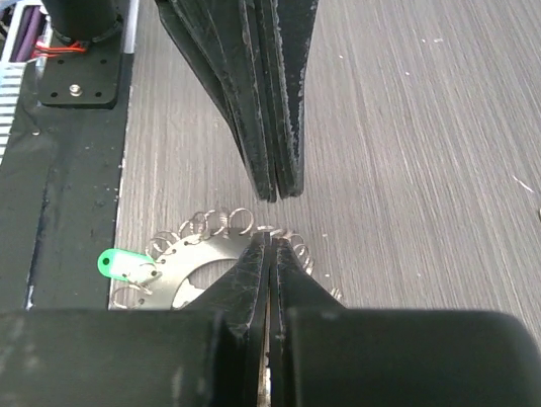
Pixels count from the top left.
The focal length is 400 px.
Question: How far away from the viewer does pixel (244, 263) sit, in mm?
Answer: About 111 millimetres.

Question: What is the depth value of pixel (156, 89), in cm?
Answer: Depth: 38.9 centimetres.

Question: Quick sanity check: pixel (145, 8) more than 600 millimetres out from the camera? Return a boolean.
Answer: False

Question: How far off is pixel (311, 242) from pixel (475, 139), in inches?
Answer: That's roughly 8.0 inches.

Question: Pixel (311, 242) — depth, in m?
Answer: Estimated at 0.335 metres.

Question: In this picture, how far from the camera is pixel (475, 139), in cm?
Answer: I'd say 38.8 centimetres.

